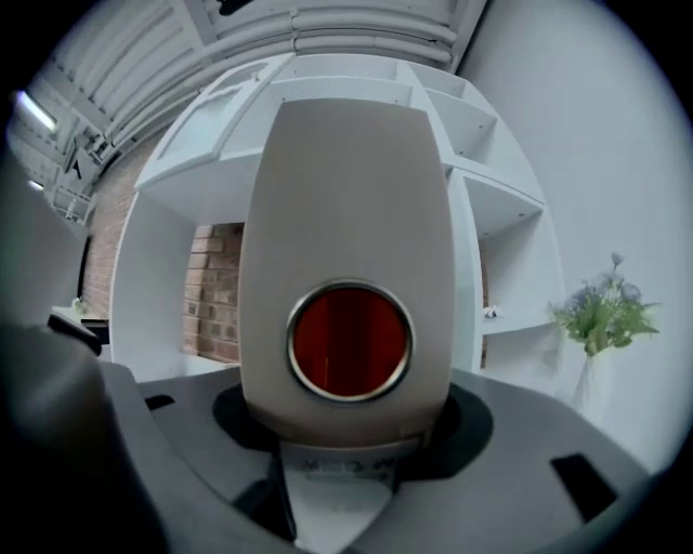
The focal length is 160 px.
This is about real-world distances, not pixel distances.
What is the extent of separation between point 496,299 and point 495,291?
2.3cm

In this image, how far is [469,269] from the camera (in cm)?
19.5

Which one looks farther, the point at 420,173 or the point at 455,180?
the point at 455,180

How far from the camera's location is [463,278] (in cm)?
20.7

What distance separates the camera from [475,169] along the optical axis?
0.697 ft

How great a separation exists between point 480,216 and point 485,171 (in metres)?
0.127

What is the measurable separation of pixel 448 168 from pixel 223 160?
14.98 inches

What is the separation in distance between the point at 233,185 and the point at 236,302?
1.154ft

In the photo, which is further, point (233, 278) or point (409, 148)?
point (233, 278)

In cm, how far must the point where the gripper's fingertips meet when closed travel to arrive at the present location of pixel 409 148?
12.3

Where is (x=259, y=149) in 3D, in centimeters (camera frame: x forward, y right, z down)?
(20.3, -14.7, -20.8)

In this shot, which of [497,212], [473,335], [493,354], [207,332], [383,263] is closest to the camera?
[383,263]

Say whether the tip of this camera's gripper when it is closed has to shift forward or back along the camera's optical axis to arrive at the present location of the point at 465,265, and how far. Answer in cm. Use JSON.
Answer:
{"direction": "forward", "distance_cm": 9.8}

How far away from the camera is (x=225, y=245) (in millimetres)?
486

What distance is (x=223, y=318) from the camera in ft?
1.479

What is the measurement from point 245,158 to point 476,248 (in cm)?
38.3

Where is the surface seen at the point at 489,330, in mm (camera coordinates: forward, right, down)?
(174, 184, 68)

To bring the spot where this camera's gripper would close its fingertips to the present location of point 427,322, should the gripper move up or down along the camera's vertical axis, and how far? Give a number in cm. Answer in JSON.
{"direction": "up", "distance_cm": 3.9}

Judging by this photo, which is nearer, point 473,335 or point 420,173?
point 420,173

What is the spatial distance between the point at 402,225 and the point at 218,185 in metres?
0.404

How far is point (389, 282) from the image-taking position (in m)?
0.050

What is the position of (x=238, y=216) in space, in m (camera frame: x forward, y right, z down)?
(0.397, -0.319, -0.177)

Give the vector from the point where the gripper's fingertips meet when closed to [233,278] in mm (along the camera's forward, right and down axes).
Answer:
(364, -379, -55)

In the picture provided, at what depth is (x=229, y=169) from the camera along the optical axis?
0.735 ft

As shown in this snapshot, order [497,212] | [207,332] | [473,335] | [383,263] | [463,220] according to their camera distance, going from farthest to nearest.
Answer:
1. [207,332]
2. [497,212]
3. [463,220]
4. [473,335]
5. [383,263]

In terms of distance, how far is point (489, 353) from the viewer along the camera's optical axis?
377 millimetres

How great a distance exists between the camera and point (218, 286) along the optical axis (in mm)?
465
